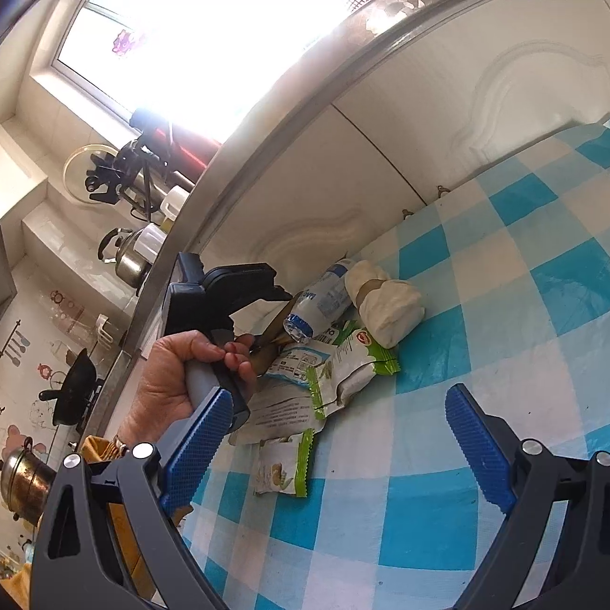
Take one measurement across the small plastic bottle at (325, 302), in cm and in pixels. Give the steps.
Actual size ≈ 4.2 cm
Edge pixels: (309, 285), (339, 316)
Size in the image = √((339 − 309)² + (316 − 285)²) = 43 px
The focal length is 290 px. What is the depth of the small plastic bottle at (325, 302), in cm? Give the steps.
Distance = focal length × actual size ÷ size in the image = 290 × 4.2 ÷ 43 = 28.3 cm
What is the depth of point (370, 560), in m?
0.119
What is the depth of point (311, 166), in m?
0.303
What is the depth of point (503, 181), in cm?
23.4
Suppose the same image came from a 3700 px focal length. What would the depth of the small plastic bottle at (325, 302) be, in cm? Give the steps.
Distance = focal length × actual size ÷ size in the image = 3700 × 4.2 ÷ 43 = 361.4 cm
